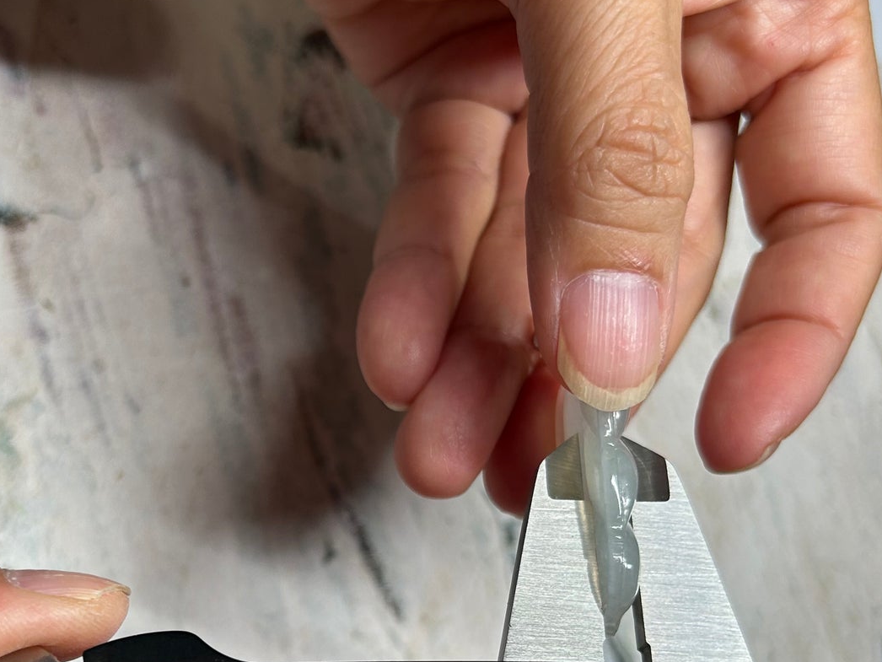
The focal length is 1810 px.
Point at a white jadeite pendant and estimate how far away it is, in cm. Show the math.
Position in the image: (608, 507)
Edges: (597, 408), (613, 637)
Span in pixels = sqrt((613 - 597)^2 + (637 - 408)^2) = 230 px
Physical span ≈ 2.9 cm
Distance from the camera = focal length * physical span / span in pixels = 1810 * 2.9 / 230 = 22.8 cm
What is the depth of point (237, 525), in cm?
27.2
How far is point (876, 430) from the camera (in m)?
0.297
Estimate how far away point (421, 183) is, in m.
0.290
